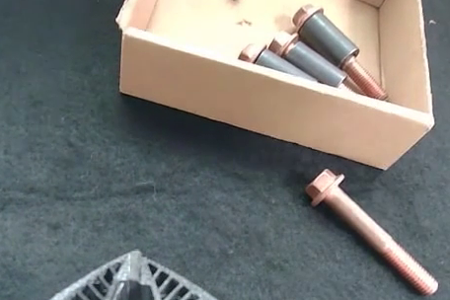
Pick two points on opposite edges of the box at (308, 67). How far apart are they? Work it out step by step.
Real span ≈ 14.7 cm
Opposite edges: (120, 67), (427, 67)
Span in pixels = 427 - 120 = 307 px
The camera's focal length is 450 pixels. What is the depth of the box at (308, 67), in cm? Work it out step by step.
Depth = focal length * real span / span in pixels = 450 * 14.7 / 307 = 21.5 cm
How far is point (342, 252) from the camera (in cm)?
20.6
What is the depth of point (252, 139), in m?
0.23
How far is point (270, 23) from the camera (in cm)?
26.7
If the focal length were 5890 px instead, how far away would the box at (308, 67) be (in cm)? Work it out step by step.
Depth = focal length * real span / span in pixels = 5890 * 14.7 / 307 = 282.0 cm
